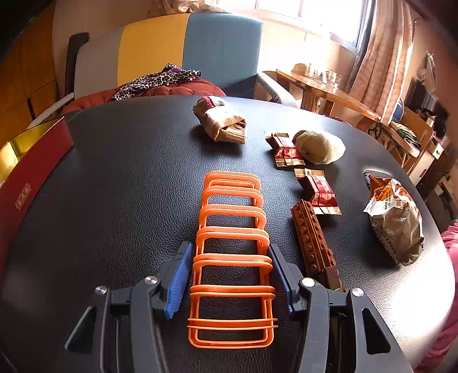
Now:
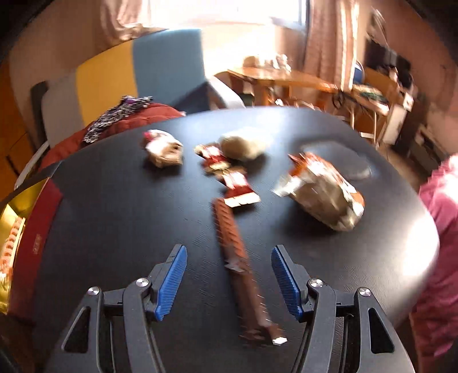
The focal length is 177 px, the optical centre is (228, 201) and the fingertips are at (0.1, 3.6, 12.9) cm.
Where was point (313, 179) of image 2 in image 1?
[400, 207]
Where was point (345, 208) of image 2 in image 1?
[416, 244]
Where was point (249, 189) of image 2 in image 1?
[333, 199]
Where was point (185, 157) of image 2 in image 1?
[247, 139]
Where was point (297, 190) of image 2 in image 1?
[387, 214]
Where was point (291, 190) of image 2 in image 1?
[382, 212]
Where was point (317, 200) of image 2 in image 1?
[401, 230]
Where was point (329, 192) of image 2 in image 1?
[411, 224]
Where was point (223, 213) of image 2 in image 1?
[312, 220]
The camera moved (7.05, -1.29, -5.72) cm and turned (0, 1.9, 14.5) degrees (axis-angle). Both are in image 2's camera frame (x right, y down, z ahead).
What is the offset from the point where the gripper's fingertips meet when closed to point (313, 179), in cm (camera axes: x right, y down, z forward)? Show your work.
Same point in image 1: (400, 207)
Lens distortion: too large to triangulate
Depth ~ 17.3 cm
Right of the camera ~ 9.1 cm
Down from the camera ~ -2.4 cm
From the fingertips = (right, down, depth) - fingertips = (9.1, -2.4, 17.3) - (0.1, 3.6, 12.9) = (9.0, -6.0, 4.4) cm
Between the fingers? no
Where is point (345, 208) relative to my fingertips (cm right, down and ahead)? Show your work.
Same point in image 1: (416, 244)
Lens distortion: too large to triangulate
Depth ~ 16.0 cm
Right of the camera ~ 12.6 cm
Down from the camera ~ 0.7 cm
From the fingertips = (right, down, depth) - fingertips = (12.6, 0.7, 16.0) - (0.1, 3.6, 12.9) = (12.5, -2.9, 3.1) cm
Between the fingers? no
